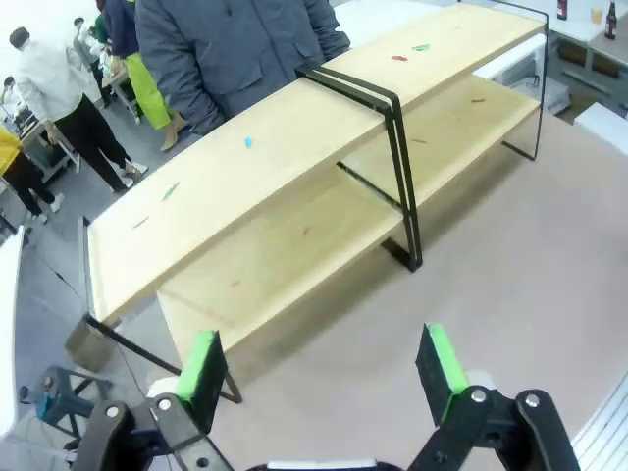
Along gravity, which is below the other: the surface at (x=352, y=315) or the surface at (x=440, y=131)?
surface at (x=352, y=315)
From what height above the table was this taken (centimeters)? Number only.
58.6
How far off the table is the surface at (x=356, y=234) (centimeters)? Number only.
16.0
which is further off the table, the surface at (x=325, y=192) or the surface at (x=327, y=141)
surface at (x=327, y=141)
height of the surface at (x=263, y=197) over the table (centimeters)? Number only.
34.3
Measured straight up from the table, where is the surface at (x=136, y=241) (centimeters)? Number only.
34.2
